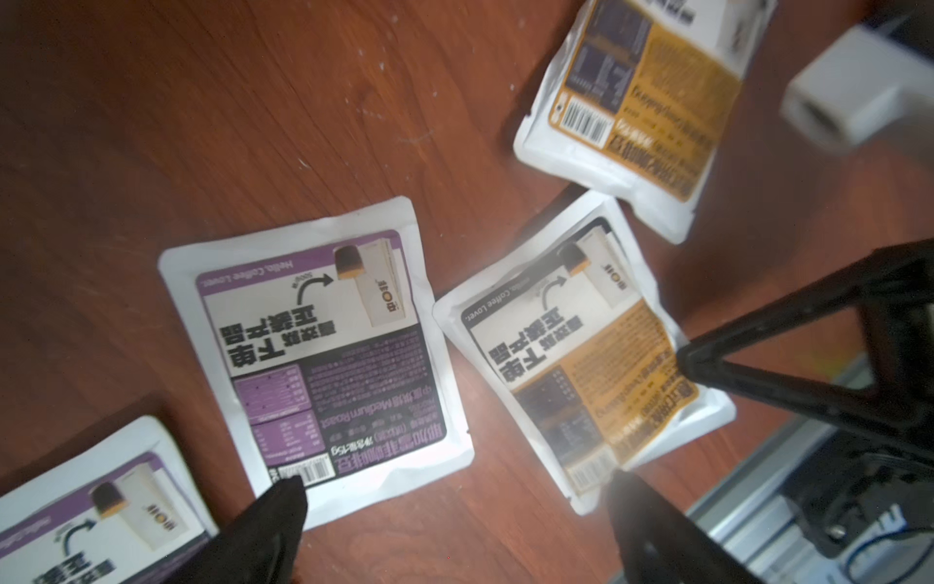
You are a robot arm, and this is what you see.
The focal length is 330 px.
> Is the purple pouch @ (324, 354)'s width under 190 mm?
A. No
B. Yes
B
